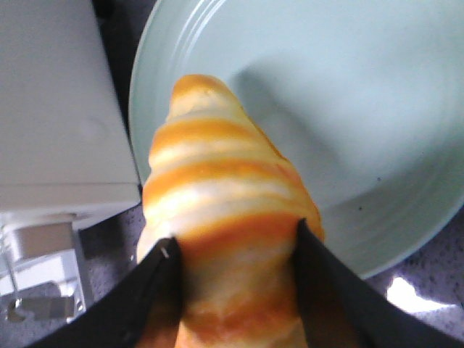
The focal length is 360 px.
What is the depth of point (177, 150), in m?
0.117
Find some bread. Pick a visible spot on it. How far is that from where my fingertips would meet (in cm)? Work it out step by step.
Where the fingertips would meet: pixel (238, 263), depth ~ 11.7 cm
Bread: pixel (222, 191), depth ~ 10.3 cm
Forward = object depth - fingertip depth = 10.3 - 11.7 = -1.4 cm
Right of the fingertips ~ -0.5 cm
Down from the fingertips ~ -2.4 cm
Total distance = sqrt(forward**2 + right**2 + down**2) = sqrt((-1.4)**2 + (-0.5)**2 + (-2.4)**2) = 2.8 cm
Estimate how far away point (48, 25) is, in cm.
21.5
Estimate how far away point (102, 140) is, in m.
0.213
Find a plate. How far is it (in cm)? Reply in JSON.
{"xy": [353, 83], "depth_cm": 17.8}
